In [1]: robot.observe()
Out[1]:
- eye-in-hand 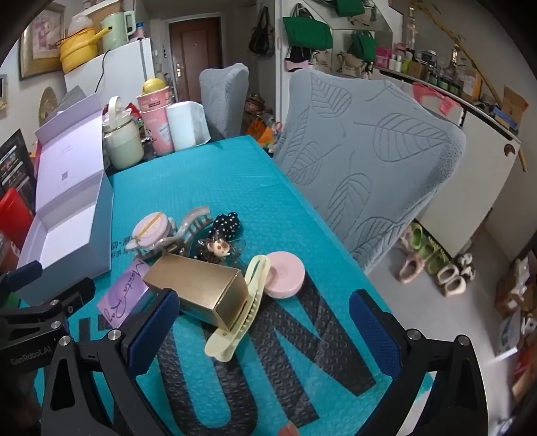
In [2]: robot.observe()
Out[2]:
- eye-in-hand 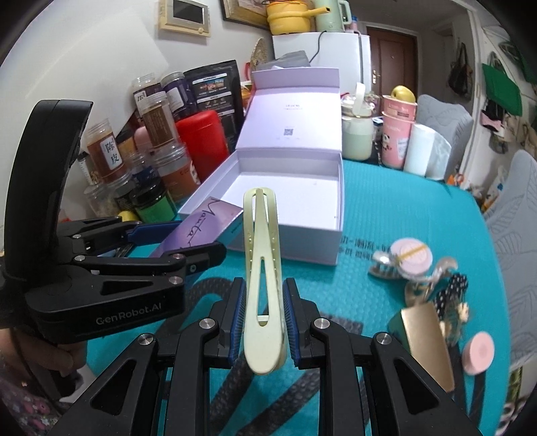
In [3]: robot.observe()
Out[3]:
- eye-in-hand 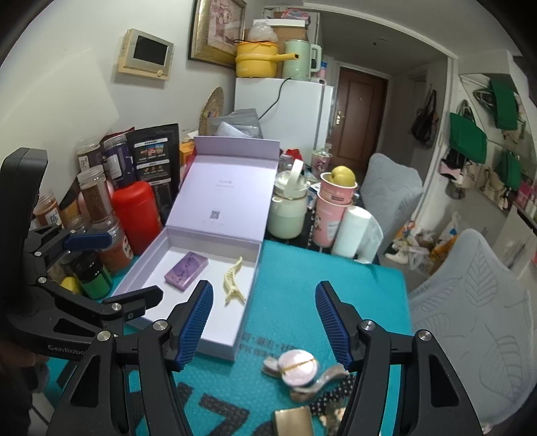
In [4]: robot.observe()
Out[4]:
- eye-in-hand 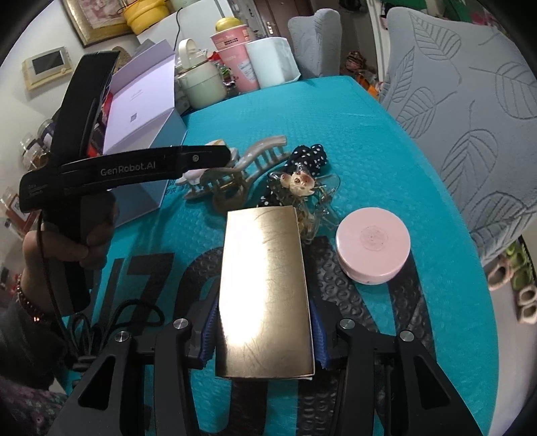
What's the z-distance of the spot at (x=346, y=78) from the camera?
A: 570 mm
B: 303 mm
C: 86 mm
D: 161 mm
B: 303 mm
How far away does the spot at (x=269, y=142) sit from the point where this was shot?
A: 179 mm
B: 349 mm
A: 179 mm
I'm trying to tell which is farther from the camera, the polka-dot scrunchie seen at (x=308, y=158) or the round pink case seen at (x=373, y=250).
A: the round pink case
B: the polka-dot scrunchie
B: the polka-dot scrunchie
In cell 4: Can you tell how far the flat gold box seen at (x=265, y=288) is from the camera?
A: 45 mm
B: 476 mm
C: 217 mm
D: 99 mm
D: 99 mm
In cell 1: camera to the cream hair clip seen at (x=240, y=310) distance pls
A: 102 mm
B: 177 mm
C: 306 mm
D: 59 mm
B: 177 mm
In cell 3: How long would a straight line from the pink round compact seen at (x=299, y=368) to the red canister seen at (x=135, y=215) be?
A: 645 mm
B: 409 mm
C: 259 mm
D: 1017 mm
B: 409 mm
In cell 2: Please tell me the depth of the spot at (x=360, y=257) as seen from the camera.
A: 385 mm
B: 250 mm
B: 250 mm
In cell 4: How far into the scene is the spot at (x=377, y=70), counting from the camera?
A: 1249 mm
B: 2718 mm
A: 1249 mm
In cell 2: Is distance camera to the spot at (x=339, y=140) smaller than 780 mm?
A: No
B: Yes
B: Yes
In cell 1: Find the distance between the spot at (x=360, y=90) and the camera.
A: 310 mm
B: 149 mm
A: 310 mm
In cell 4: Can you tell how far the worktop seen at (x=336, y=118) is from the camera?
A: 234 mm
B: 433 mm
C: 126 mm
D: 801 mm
A: 234 mm
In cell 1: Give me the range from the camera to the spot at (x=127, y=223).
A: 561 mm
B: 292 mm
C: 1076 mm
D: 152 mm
B: 292 mm
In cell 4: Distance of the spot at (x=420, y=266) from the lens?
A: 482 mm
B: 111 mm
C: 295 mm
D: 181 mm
B: 111 mm
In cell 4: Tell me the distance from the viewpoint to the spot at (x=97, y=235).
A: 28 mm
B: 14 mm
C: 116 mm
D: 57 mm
C: 116 mm
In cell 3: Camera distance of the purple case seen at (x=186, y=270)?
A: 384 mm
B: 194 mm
A: 384 mm
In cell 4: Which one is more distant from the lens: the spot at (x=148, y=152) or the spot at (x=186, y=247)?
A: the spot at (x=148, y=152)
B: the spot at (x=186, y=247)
B: the spot at (x=186, y=247)
